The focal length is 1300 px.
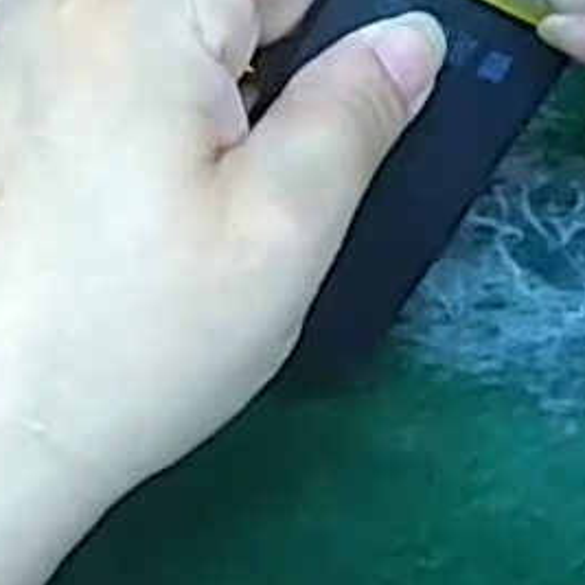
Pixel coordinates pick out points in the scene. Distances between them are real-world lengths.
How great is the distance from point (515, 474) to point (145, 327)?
0.431ft

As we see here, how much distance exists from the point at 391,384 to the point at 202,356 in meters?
0.115

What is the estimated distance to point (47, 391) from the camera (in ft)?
0.600

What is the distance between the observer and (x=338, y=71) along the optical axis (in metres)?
0.213

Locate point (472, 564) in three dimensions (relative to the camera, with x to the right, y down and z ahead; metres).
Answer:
(0.039, 0.058, 0.285)

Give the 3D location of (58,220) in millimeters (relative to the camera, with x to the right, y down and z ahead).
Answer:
(-32, -10, 180)

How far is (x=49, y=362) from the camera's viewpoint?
0.598 feet

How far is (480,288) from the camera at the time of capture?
0.986ft

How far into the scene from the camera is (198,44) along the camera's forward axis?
0.187 metres

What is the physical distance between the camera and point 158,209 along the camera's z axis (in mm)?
180

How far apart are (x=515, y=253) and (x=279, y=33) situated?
0.348 feet

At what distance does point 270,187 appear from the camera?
189 mm

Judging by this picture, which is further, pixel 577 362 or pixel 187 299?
pixel 577 362

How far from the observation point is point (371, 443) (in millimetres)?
293

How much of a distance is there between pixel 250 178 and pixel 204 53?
0.063 ft

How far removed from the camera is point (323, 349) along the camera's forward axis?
298mm

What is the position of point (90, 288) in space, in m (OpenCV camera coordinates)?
(-0.027, -0.001, 0.181)

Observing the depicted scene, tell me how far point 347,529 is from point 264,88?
11.6cm
